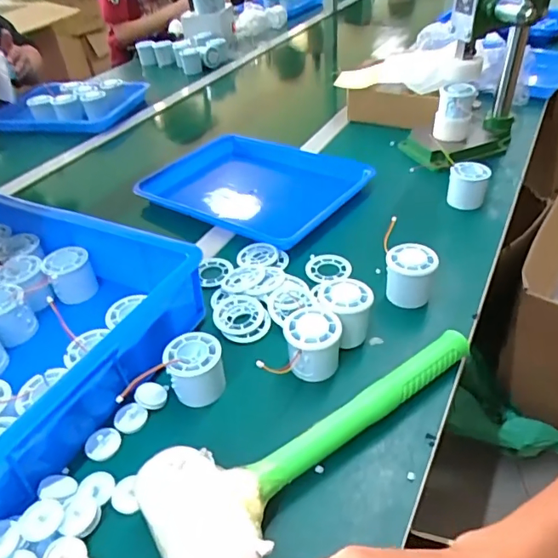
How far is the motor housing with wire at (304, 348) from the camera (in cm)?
50.5
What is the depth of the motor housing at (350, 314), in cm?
53.4
